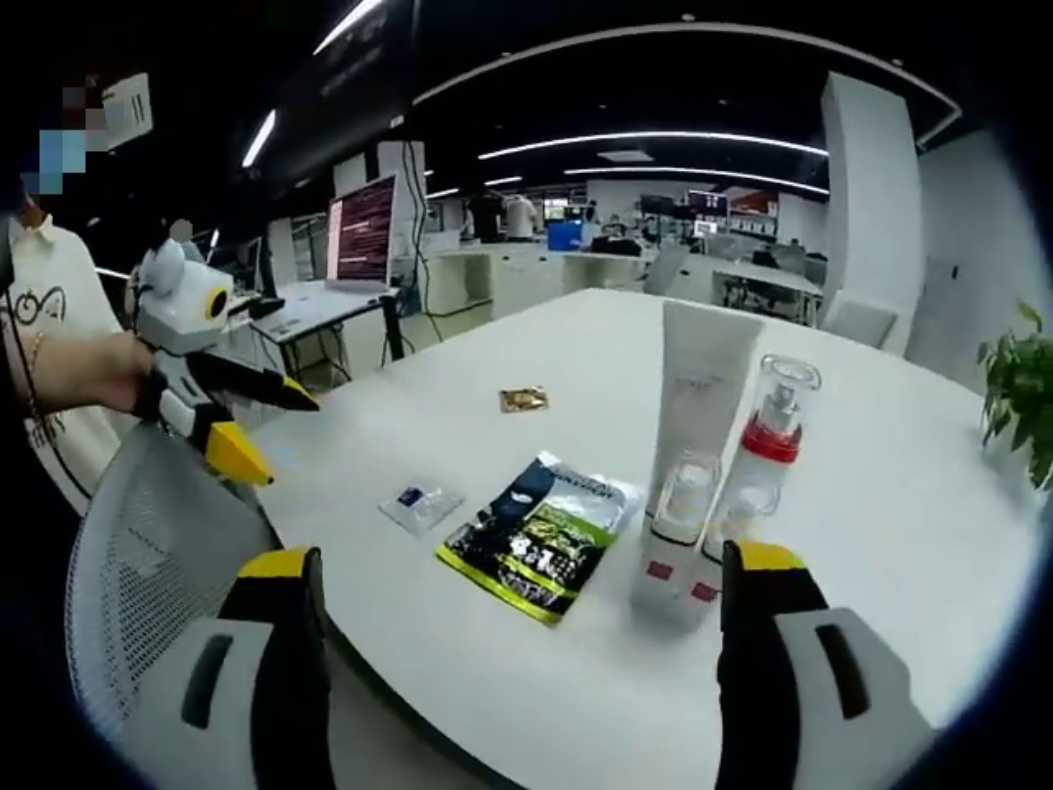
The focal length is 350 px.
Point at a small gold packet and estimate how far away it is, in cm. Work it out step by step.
Location: (524, 399)
Endpoints: (501, 401), (547, 397)
Size in the image = √((547 - 501)² + (401 - 397)²) = 46 px
True size ≈ 6.5 cm
Depth = focal length × true size / size in the image = 350 × 6.5 / 46 = 49.5 cm
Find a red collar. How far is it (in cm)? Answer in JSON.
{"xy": [765, 445], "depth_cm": 15.7}
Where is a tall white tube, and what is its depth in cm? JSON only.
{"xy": [705, 387], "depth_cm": 18.4}
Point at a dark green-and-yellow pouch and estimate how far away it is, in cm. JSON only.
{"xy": [543, 535], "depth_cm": 26.9}
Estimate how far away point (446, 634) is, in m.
0.194
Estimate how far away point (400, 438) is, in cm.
41.6
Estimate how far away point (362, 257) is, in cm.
66.0
